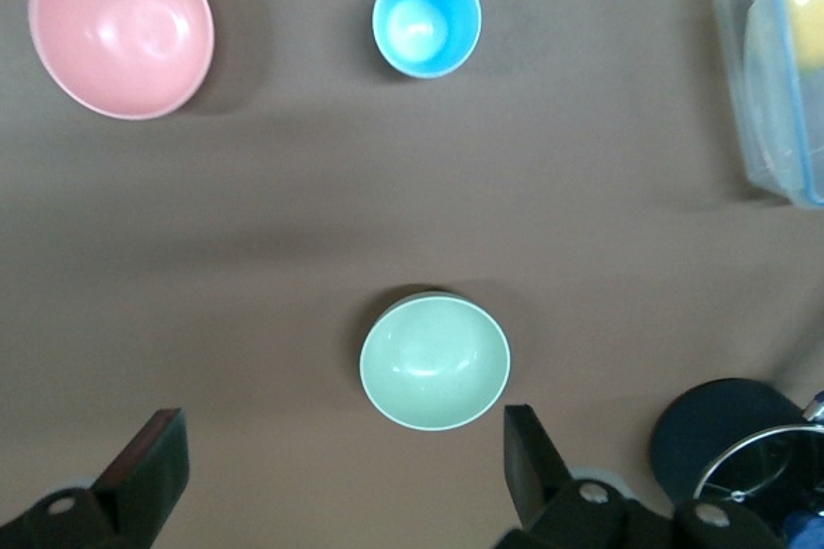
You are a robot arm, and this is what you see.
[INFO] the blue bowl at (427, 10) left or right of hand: Right.
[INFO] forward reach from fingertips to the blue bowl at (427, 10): 306mm.
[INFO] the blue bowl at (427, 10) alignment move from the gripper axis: Right 51mm, then up 198mm.
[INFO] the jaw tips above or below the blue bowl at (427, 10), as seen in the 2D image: Below.
